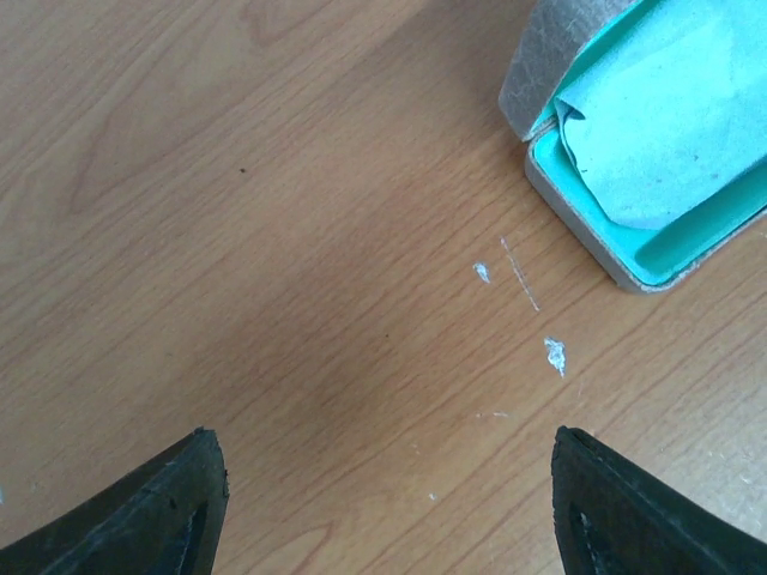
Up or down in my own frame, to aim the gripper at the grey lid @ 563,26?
For pointing at the grey lid @ 563,26, the required vertical shift in the gripper's frame is up.
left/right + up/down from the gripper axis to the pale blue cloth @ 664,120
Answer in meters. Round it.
Aligning the claw with the pale blue cloth @ 664,120 in the tool frame takes 0.10 meters right and 0.06 meters up.
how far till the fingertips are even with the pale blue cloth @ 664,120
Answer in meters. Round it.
Close to 0.10 meters.
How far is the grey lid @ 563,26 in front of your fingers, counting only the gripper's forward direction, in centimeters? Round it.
Something like 4 centimeters.
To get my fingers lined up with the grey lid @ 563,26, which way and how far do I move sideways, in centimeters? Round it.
Something like 4 centimeters right.
